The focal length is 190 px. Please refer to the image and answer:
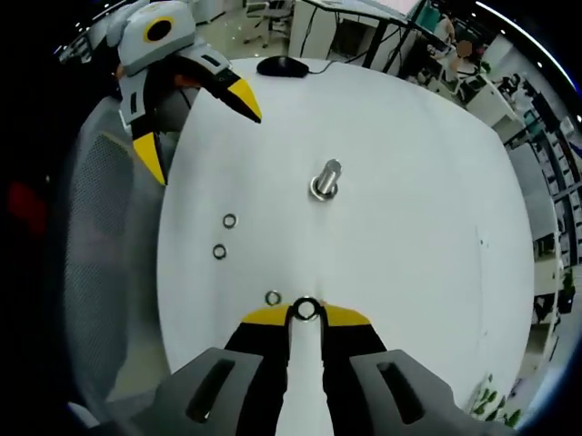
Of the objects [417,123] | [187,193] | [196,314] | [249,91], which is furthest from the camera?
[417,123]

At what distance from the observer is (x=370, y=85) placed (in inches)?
13.52

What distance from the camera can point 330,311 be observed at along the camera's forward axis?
3.85 inches

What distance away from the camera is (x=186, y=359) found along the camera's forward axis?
0.174 m

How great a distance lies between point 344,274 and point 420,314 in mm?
146

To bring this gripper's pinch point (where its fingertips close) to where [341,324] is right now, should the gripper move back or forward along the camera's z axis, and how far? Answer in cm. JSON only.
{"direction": "back", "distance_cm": 4.3}

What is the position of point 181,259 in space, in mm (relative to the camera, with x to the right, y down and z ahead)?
(-147, 47, 211)

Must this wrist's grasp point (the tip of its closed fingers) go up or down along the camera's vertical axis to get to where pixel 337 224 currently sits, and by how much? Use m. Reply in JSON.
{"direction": "up", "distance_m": 0.059}

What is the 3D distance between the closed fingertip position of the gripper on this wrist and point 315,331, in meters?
0.107

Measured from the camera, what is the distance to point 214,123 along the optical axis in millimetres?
270

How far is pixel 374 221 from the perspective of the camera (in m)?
0.250

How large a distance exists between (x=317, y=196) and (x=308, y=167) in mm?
53

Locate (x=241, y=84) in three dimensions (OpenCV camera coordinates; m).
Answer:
(-0.054, -0.134, 0.146)

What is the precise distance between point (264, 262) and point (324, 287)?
0.255ft

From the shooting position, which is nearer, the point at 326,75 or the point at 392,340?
the point at 392,340

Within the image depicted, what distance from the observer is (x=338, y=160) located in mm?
270

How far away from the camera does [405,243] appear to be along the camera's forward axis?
9.72 inches

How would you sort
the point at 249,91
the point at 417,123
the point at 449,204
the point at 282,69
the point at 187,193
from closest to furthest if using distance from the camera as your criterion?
1. the point at 249,91
2. the point at 187,193
3. the point at 449,204
4. the point at 282,69
5. the point at 417,123

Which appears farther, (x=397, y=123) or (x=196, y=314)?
(x=397, y=123)

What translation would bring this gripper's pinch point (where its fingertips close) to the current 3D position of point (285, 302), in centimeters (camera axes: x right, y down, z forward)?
(-1.9, 3.2, 8.6)

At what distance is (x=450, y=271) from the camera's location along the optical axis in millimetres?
245

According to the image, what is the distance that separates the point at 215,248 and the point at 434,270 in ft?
1.039

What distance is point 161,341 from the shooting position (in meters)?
0.177

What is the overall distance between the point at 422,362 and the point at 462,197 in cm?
32.4

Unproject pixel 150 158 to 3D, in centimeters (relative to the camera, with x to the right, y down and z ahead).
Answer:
(-12.0, -5.2, 11.8)

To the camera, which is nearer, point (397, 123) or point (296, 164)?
point (296, 164)

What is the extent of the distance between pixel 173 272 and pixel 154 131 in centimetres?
17.1
